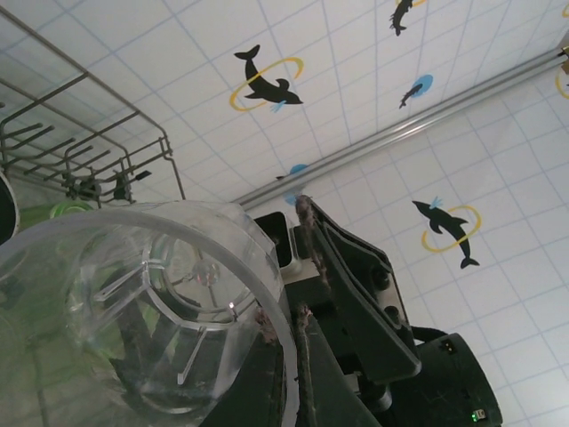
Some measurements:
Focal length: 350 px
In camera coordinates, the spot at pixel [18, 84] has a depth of 38.3 centimeters.
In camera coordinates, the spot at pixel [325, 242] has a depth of 13.3 centimeters.
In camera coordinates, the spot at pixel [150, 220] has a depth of 8.6 centimeters.
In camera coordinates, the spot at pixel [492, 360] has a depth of 69.0 centimeters.
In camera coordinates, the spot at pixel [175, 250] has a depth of 16.2 centimeters.
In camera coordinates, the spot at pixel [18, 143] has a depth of 43.5 centimeters.
